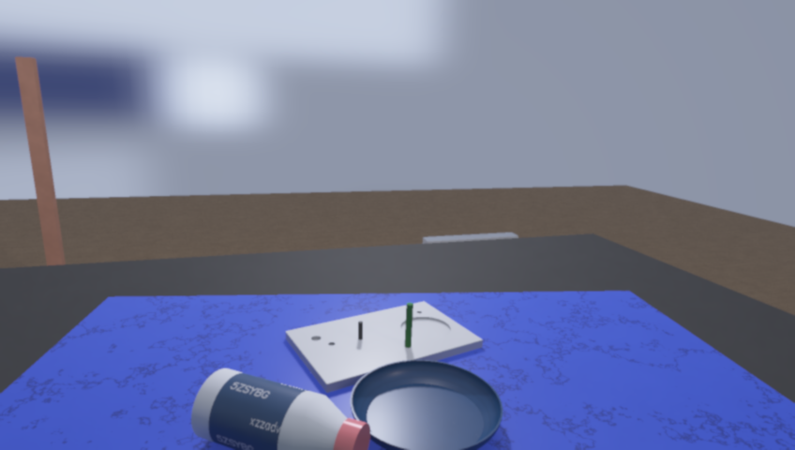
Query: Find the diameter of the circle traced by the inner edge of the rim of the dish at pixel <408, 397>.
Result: 11.6 cm
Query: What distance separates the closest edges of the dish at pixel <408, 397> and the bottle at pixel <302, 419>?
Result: 0.7 cm
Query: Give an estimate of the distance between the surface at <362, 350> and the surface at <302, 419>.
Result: 16.2 cm
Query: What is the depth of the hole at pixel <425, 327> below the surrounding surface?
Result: 0.3 cm
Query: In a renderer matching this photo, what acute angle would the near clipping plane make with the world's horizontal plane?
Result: 75 degrees
